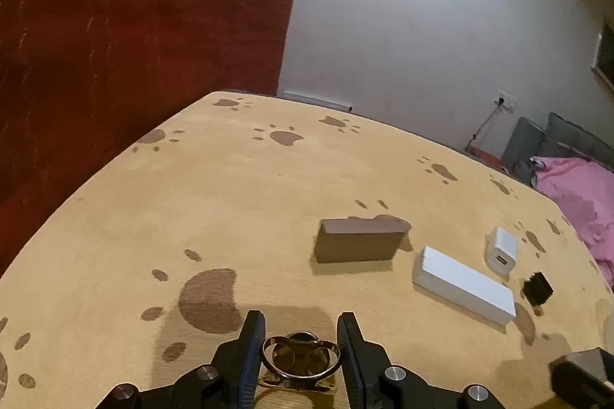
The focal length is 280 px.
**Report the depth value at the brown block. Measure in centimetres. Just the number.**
17.6

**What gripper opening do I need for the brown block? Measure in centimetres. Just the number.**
3.0

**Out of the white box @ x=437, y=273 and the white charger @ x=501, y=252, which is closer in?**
white box

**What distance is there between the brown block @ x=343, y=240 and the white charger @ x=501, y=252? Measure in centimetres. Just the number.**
16.2

